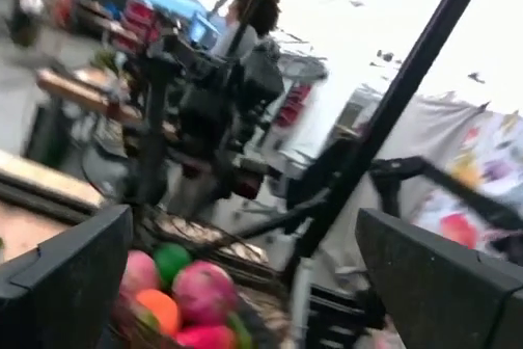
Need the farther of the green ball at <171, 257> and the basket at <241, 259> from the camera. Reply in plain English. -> Between the green ball at <171, 257> and the basket at <241, 259>, the one lying at greater depth is the basket.
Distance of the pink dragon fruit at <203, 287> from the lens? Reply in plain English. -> The pink dragon fruit at <203, 287> appears at a camera distance of 18.3 inches.
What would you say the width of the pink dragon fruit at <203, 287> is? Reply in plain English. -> For the pink dragon fruit at <203, 287>, the width is 3.6 inches.
